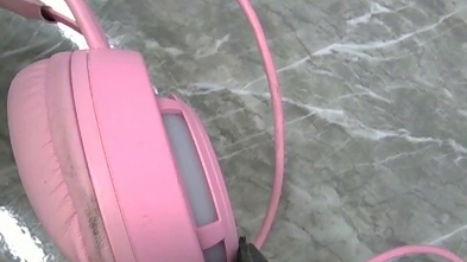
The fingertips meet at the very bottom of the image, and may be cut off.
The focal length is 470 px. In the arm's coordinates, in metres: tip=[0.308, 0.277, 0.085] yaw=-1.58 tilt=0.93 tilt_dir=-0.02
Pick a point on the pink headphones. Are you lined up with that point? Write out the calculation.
Pink headphones: pixel (118, 161)
Spot straight below the gripper: (179, 252)
Error right in the picture ≈ -0.013 m
Error up in the picture ≈ 0.024 m
Picture right, in the arm's axes = (cos(yaw), sin(yaw)) = (cos(-1.58), sin(-1.58)) = (-0.009, -1.000)
Picture up, in the arm's axes = (-sin(yaw), cos(yaw)) = (1.000, -0.009)
Move = error right × picture right + error up × picture up = -0.013 × (-0.009, -1.000) + 0.024 × (1.000, -0.009) = (0.024, 0.013) m
Goal = tip + move = (0.308, 0.277) + (0.024, 0.013) = (0.332, 0.290) m
Distance to move = √(0.024² + 0.013²) = 0.027 m
Lined up (within 0.02 m)? 0.027 ≥ 0.02, so no
